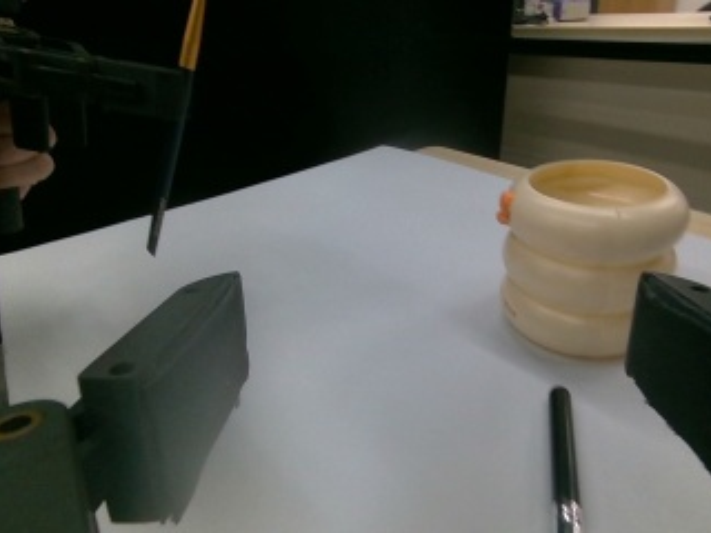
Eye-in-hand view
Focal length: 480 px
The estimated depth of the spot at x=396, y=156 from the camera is 0.677m.
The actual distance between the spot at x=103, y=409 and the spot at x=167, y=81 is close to 0.217m.
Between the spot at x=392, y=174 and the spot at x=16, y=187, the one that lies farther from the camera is the spot at x=392, y=174.
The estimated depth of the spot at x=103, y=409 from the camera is 0.064m.
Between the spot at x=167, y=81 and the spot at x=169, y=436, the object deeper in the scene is the spot at x=167, y=81.
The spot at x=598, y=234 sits 0.240m from the camera.
